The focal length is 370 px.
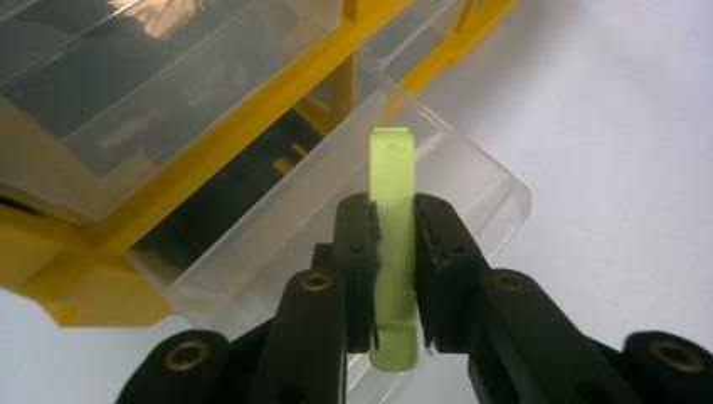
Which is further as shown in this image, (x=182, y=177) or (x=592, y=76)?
(x=592, y=76)

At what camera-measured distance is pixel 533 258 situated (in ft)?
0.782

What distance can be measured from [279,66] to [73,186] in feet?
0.235

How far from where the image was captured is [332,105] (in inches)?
8.10

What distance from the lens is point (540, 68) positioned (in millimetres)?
290

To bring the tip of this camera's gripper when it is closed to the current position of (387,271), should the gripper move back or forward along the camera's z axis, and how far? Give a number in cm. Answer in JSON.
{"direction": "back", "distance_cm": 2.5}

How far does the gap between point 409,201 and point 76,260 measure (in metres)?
0.090

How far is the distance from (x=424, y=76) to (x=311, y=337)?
23.0cm

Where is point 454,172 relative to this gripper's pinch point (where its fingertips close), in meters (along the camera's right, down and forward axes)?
(0.058, -0.028, 0.138)

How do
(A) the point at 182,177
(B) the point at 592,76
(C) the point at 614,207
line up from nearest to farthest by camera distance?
(A) the point at 182,177 < (C) the point at 614,207 < (B) the point at 592,76

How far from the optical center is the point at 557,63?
0.961 feet

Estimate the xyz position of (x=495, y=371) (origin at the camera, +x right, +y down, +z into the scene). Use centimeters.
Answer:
(2.5, 3.0, 6.6)

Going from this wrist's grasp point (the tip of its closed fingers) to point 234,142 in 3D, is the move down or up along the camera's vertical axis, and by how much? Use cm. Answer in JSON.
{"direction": "up", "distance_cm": 2.8}

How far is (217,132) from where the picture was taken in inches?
4.77

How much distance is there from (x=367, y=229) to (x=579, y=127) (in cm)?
26.2

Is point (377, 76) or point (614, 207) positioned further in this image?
point (614, 207)

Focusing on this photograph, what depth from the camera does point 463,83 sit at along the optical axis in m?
0.279

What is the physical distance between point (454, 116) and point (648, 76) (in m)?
0.173

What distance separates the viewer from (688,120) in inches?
11.19

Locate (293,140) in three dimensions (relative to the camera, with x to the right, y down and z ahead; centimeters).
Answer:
(-4.1, -4.0, 23.8)

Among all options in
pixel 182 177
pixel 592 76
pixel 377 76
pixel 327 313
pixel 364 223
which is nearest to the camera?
pixel 327 313

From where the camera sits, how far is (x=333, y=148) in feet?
0.513

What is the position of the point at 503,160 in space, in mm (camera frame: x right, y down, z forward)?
(105, -30, 260)

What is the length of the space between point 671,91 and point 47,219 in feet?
1.311

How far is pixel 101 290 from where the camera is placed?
0.367 ft

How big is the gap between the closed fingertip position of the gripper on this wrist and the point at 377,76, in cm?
7.3

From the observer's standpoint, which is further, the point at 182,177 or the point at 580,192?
the point at 580,192
